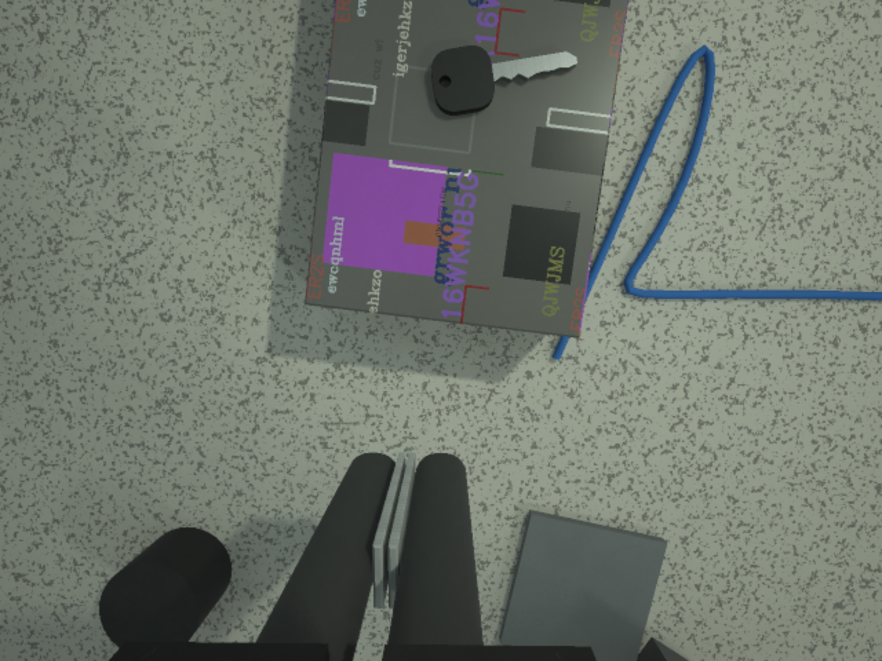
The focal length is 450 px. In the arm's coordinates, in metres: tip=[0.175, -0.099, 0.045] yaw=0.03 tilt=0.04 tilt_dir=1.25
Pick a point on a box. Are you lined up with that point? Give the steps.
Box: at (469, 178)
Going straight down, the gripper lands at: (422, 397)
Gap right in the image ≈ 0.019 m
Gap up in the image ≈ 0.085 m
Image right, in the arm's axes = (cos(yaw), sin(yaw)) = (cos(0.03), sin(0.03)) = (1.000, 0.030)
Image up, in the arm's axes = (-sin(yaw), cos(yaw)) = (-0.030, 1.000)
Move = gap right × image right + gap up × image up = 0.019 × (1.000, 0.030) + 0.085 × (-0.030, 1.000) = (0.016, 0.086) m
New position = tip + move = (0.175, -0.099) + (0.016, 0.086) = (0.191, -0.013) m
Distance to move = √(0.016² + 0.086²) = 0.087 m
Lined up (within 0.02 m)? 0.087 ≥ 0.02, so no
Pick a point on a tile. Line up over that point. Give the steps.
Tile: at (582, 587)
Going straight down, the gripper lands at: (422, 397)
Gap right in the image ≈ 0.072 m
Gap up in the image ≈ -0.086 m
Image right, in the arm's axes = (cos(yaw), sin(yaw)) = (cos(0.03), sin(0.03)) = (1.000, 0.030)
Image up, in the arm's axes = (-sin(yaw), cos(yaw)) = (-0.030, 1.000)
Move = gap right × image right + gap up × image up = 0.072 × (1.000, 0.030) + (-0.086) × (-0.030, 1.000) = (0.075, -0.084) m
New position = tip + move = (0.175, -0.099) + (0.075, -0.084) = (0.250, -0.183) m
Distance to move = √(0.075² + (-0.084)²) = 0.113 m
Lined up to begin with (within 0.02 m)? 0.113 ≥ 0.02, so no
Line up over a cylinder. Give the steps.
Cylinder: at (166, 588)
Going straight down, the gripper lands at: (422, 397)
Gap right in the image ≈ -0.101 m
Gap up in the image ≈ -0.071 m
Image right, in the arm's axes = (cos(yaw), sin(yaw)) = (cos(0.03), sin(0.03)) = (1.000, 0.030)
Image up, in the arm's axes = (-sin(yaw), cos(yaw)) = (-0.030, 1.000)
Move = gap right × image right + gap up × image up = -0.101 × (1.000, 0.030) + (-0.071) × (-0.030, 1.000) = (-0.099, -0.074) m
New position = tip + move = (0.175, -0.099) + (-0.099, -0.074) = (0.076, -0.173) m
Distance to move = √((-0.099)² + (-0.074)²) = 0.124 m
Lined up to begin with (within 0.02 m)? 0.124 ≥ 0.02, so no
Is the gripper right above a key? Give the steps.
Key: at (483, 76)
Going straight down, the gripper lands at: (422, 397)
Gap right in the image ≈ 0.023 m
Gap up in the image ≈ 0.117 m
Image right, in the arm's axes = (cos(yaw), sin(yaw)) = (cos(0.03), sin(0.03)) = (1.000, 0.030)
Image up, in the arm's axes = (-sin(yaw), cos(yaw)) = (-0.030, 1.000)
Move = gap right × image right + gap up × image up = 0.023 × (1.000, 0.030) + 0.117 × (-0.030, 1.000) = (0.019, 0.118) m
New position = tip + move = (0.175, -0.099) + (0.019, 0.118) = (0.194, 0.019) m
Distance to move = √(0.019² + 0.118²) = 0.120 m
Lined up (within 0.02 m)? 0.120 ≥ 0.02, so no
